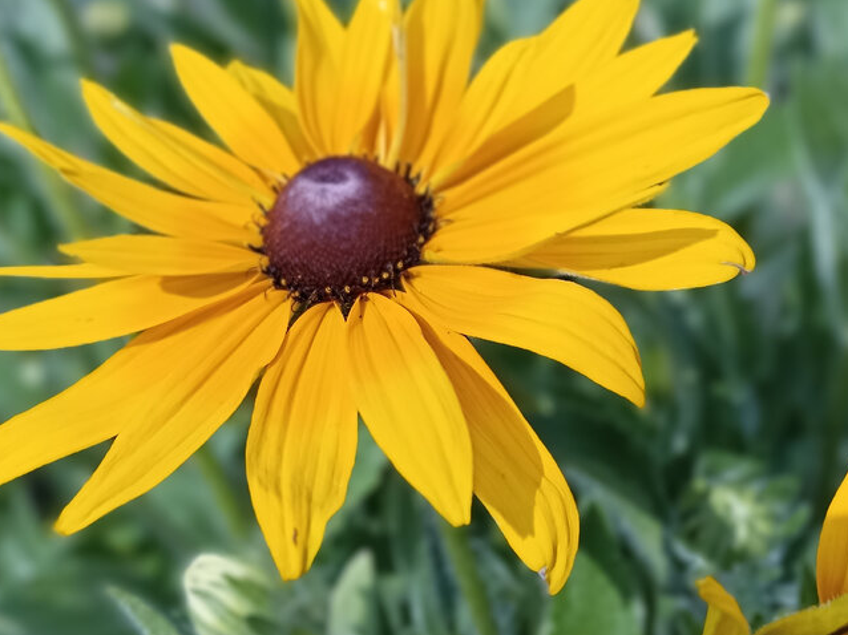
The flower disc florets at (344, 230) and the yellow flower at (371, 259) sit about 4mm from each other.
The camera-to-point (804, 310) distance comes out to 332mm.
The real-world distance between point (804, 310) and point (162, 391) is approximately 182mm.
